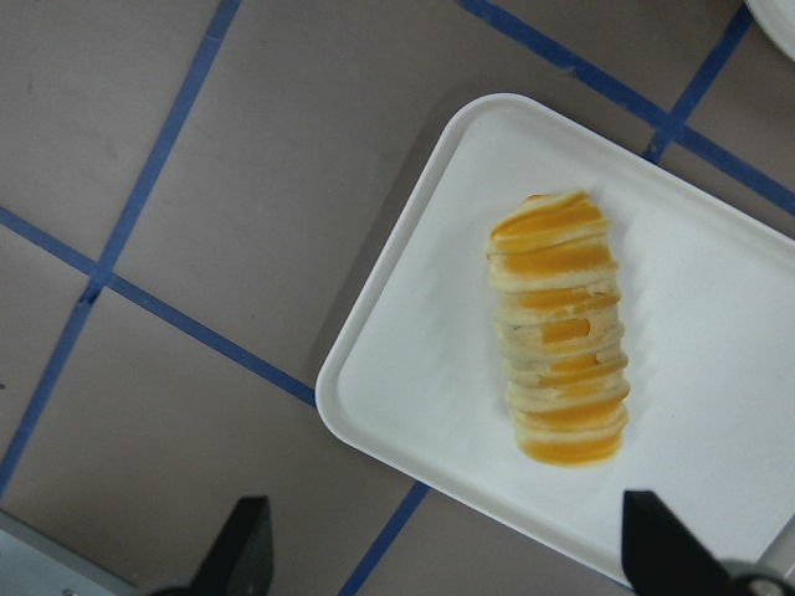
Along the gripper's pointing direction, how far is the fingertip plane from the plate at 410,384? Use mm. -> 187 mm
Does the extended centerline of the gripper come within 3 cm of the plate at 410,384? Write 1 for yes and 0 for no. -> 1
